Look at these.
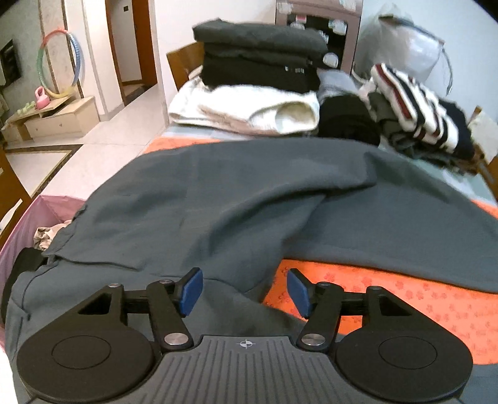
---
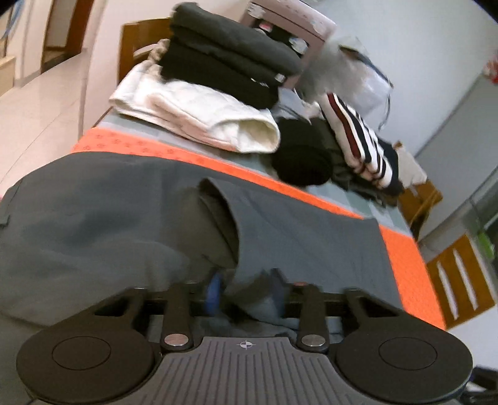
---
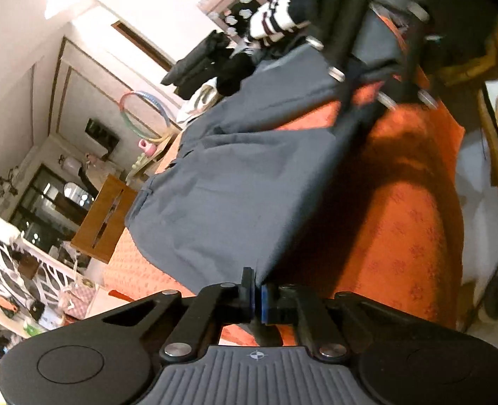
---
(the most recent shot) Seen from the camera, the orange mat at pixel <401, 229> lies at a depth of 17.1 cm.
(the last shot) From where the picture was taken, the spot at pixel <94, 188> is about 463.5 cm away.
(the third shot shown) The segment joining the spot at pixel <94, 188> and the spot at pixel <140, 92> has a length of 271.4 cm.
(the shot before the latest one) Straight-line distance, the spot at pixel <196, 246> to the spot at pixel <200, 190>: 6.9 cm.
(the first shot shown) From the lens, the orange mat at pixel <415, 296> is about 19.8 cm away.
